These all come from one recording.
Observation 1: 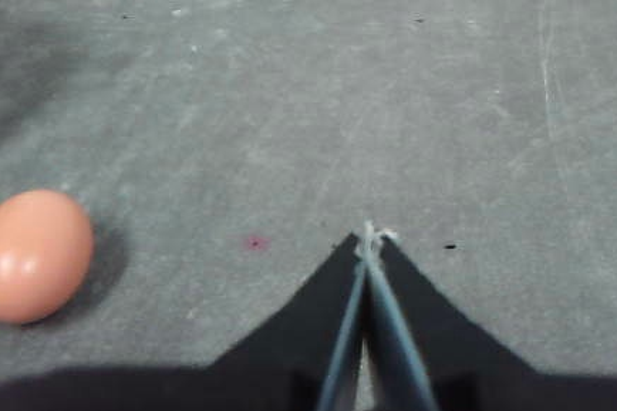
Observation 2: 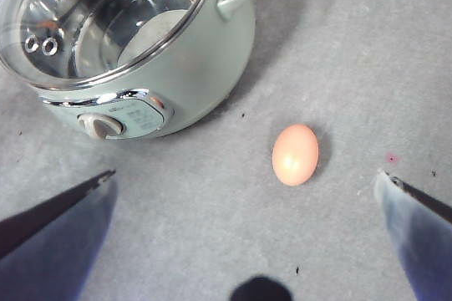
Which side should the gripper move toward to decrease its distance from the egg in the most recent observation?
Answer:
right
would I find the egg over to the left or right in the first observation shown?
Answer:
left
